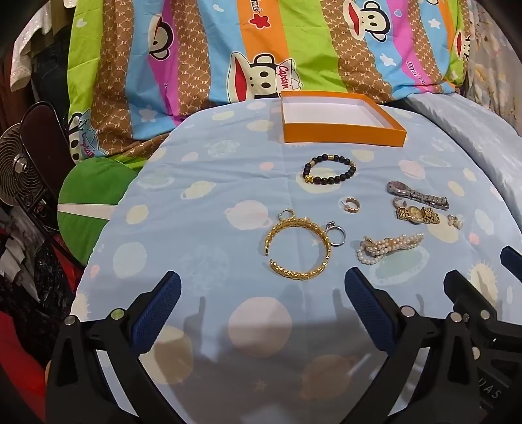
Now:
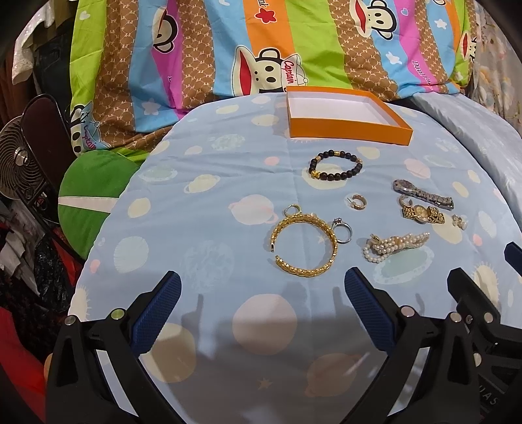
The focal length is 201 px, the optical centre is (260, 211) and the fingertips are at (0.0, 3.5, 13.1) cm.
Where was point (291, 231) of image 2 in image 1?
[285, 235]
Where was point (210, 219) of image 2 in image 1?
[206, 224]
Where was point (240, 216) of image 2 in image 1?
[235, 221]
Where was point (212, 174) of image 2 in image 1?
[208, 180]
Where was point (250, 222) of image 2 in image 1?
[245, 227]
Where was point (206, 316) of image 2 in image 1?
[208, 321]
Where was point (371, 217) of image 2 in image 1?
[365, 219]
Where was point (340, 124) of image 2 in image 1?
[334, 127]
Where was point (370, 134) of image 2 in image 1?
[364, 137]
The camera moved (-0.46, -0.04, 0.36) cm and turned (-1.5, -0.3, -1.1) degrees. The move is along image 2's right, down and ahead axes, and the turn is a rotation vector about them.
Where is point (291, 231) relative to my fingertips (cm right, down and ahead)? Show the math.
Match in image 1: (285, 235)
Lens distortion: small
Without the rotation = (285, 235) rotated by (1.5, 0.3, 1.1) degrees = (286, 230)
Disparity in x = 286 - 291 = -5 px, too small to triangulate
Depth ≈ 18.1 cm
Right of the camera = (x - centre x) · depth / focal length = (291 - 260) · 18.1 / 201 = 2.8 cm
Down from the camera = (y - centre y) · depth / focal length = (231 - 211) · 18.1 / 201 = 1.8 cm
From the fingertips = (right, down, depth) - fingertips = (2.8, 1.8, 18.1) - (0.0, 3.5, 13.1) = (2.8, -1.7, 5.0) cm
Is that point where the fingertips would close? no
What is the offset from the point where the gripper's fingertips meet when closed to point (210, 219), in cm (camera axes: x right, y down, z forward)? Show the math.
Match in image 1: (206, 224)
Lens distortion: small
Without the rotation = (206, 224) rotated by (1.5, 0.3, 1.1) degrees = (207, 218)
Disparity in x = 207 - 210 = -3 px, too small to triangulate
Depth ≈ 20.0 cm
Right of the camera ≈ -5.1 cm
Down from the camera ≈ 0.7 cm
From the fingertips = (right, down, depth) - fingertips = (-5.1, 0.7, 20.0) - (0.0, 3.5, 13.1) = (-5.1, -2.8, 6.9) cm
Is that point where the fingertips would close? no
